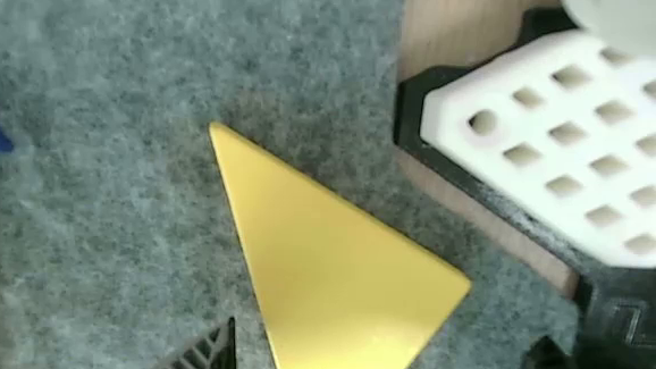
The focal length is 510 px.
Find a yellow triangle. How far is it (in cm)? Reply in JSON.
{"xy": [354, 298], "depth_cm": 12.1}
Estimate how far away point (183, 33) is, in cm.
10.9
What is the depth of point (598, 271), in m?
0.114
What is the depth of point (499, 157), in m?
0.101
